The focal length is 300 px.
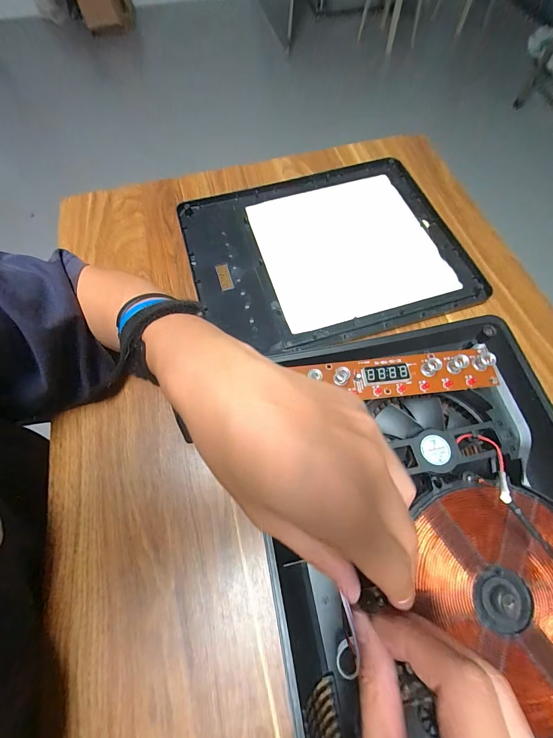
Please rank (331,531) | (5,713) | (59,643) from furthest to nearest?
(59,643) → (5,713) → (331,531)

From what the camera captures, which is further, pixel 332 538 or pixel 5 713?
pixel 5 713

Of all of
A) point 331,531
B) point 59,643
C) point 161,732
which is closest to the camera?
point 331,531

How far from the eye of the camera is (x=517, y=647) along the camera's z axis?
212 millimetres

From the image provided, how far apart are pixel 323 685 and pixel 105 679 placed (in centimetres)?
17.3

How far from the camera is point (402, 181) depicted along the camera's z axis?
0.47m

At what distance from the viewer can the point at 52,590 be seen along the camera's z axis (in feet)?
0.88

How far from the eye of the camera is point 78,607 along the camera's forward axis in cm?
26.3

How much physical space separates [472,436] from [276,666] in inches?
9.93

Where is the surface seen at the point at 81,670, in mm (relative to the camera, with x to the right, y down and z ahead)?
(-158, 244, 246)

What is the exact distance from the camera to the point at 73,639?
10.01 inches

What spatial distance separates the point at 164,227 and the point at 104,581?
44.3cm

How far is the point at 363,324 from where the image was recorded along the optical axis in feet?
1.19

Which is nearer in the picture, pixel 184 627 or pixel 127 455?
pixel 184 627

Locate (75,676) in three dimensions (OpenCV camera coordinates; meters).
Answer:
(-0.162, 0.248, 0.245)

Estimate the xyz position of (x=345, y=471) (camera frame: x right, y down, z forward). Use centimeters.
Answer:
(2.9, 4.3, 12.8)

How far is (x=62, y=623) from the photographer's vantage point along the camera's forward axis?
0.26m

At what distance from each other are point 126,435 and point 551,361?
1.577 feet

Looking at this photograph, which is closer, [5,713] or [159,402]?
[5,713]

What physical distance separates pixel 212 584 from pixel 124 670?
0.289 ft

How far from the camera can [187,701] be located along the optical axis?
0.24 metres

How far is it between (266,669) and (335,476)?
0.23m

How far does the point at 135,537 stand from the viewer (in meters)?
0.28
